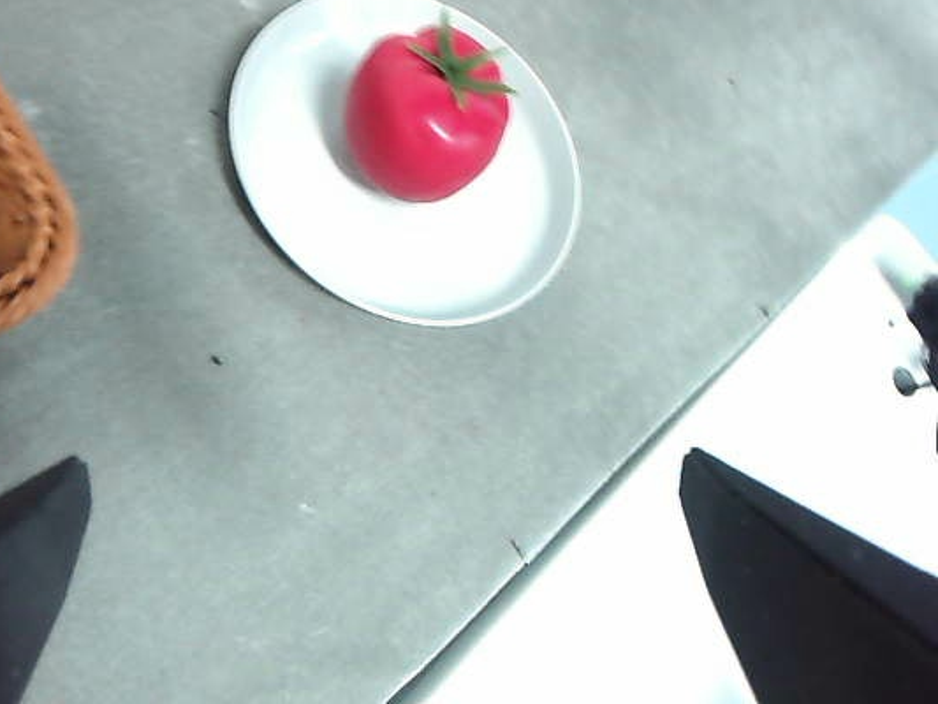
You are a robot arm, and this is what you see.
**What's the left-right and up-down distance between where the gripper is pointing and the tomato? [m]**
right 0.017; up 0.024

**In which direction and by how much should the end effector translate sideways to align with the plate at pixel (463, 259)? [m]**
right 0.037

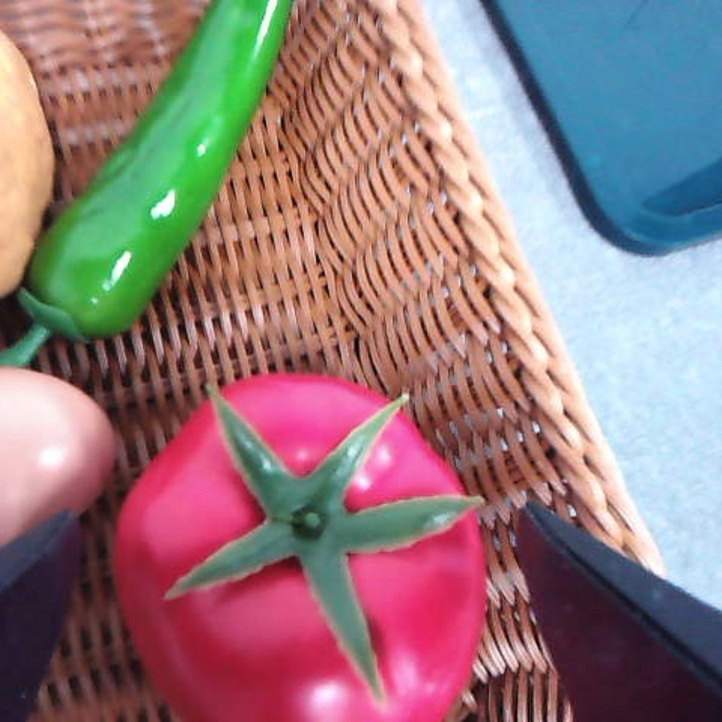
**What's the left-right and up-down distance between where the gripper is pointing and the wicker basket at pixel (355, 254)? [m]**
right 0.015; up 0.029

